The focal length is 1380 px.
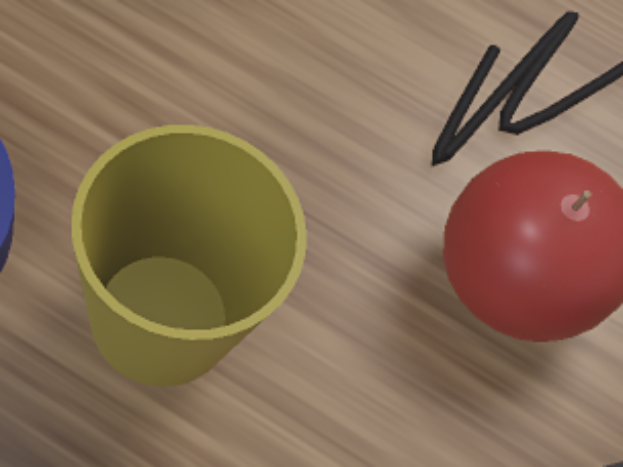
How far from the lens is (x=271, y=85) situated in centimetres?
53.9

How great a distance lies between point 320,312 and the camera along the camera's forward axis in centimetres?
50.3

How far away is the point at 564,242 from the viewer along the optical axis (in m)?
0.47

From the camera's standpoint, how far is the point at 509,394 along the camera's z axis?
0.51 metres

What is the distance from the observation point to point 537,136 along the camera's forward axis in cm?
55.5
